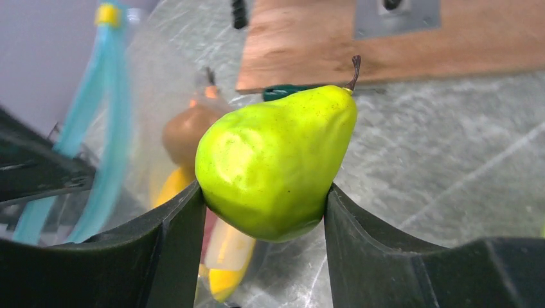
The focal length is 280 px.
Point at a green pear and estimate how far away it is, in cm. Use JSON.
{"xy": [273, 161], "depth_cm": 11.4}
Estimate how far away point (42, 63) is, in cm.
55.5
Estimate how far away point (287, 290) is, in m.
0.311
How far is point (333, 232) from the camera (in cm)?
12.4
